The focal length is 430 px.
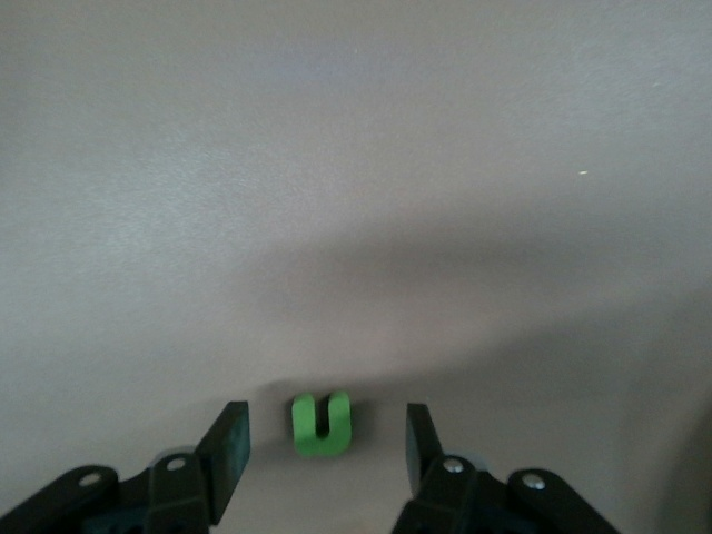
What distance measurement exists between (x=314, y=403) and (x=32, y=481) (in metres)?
0.126

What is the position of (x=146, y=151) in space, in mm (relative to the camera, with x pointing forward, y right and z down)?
(170, -85, -47)

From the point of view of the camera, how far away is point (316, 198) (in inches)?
6.79

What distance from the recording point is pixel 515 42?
167mm

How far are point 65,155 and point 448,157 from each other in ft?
0.503

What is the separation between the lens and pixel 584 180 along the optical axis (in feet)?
0.566

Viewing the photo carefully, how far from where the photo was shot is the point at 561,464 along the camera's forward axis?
184 mm

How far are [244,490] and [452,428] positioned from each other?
0.093m

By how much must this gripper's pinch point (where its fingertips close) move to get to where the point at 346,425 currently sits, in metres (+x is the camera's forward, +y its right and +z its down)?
(0.010, 0.006, 0.004)

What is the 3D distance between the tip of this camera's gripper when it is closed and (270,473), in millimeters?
43

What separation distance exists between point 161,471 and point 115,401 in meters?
0.088

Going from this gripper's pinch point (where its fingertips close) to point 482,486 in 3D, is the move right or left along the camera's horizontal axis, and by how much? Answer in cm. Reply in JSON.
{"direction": "right", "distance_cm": 4.3}

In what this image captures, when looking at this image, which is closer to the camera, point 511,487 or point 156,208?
point 511,487

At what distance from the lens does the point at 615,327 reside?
0.585ft

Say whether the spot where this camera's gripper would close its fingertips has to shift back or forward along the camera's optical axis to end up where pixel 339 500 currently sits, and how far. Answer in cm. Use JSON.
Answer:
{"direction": "forward", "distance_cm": 2.1}

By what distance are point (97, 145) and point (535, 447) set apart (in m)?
0.220

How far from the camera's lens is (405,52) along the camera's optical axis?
0.167 metres

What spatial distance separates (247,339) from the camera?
178 millimetres

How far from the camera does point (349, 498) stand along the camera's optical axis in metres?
0.185

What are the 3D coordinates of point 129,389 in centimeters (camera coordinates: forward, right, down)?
(17.9, -9.6, 5.1)

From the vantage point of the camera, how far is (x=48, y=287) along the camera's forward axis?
175 mm

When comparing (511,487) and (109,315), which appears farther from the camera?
(109,315)

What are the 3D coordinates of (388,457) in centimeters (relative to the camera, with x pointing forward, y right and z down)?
(18.3, 1.3, 8.1)

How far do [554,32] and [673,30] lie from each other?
47 millimetres

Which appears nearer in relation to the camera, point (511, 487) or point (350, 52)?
point (511, 487)
